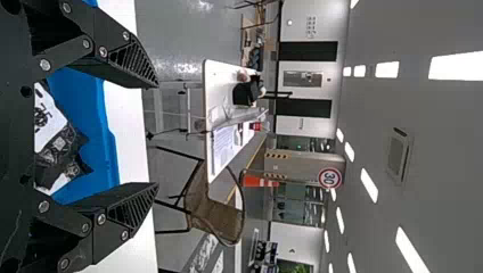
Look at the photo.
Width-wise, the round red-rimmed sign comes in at 45 centimetres.
